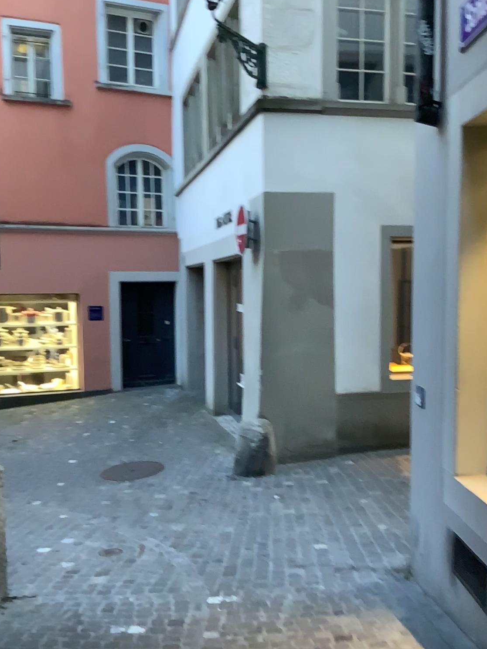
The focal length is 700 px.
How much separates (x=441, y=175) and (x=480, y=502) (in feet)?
5.33

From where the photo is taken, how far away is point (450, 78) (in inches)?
133

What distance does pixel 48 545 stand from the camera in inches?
194

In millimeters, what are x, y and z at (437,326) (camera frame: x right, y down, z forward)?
(1009, 11, 3638)

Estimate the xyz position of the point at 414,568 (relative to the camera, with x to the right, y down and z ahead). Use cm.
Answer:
(100, 143, 407)

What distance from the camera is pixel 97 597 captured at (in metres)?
3.99

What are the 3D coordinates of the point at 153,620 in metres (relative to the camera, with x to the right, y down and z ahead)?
(-0.47, 1.55, 3.63)

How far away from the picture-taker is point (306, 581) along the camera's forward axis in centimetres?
417

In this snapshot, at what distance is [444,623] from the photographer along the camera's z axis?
337cm

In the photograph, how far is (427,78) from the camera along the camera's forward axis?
3675 millimetres

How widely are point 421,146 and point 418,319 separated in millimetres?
955

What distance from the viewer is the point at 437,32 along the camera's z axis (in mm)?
3640

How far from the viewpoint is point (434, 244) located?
3.72m

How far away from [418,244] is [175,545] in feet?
8.81

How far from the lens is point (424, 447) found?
12.9 ft
